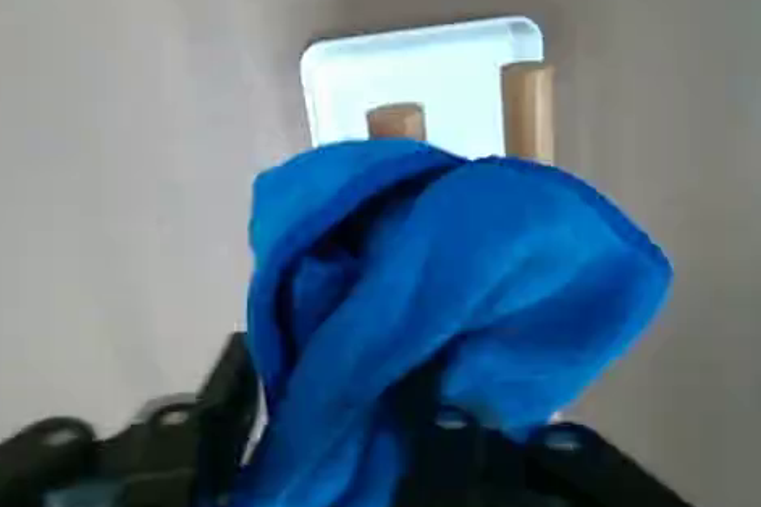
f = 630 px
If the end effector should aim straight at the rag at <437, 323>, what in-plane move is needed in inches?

right by 0.9 inches, up by 0.8 inches

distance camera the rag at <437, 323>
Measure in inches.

around 5.1 inches

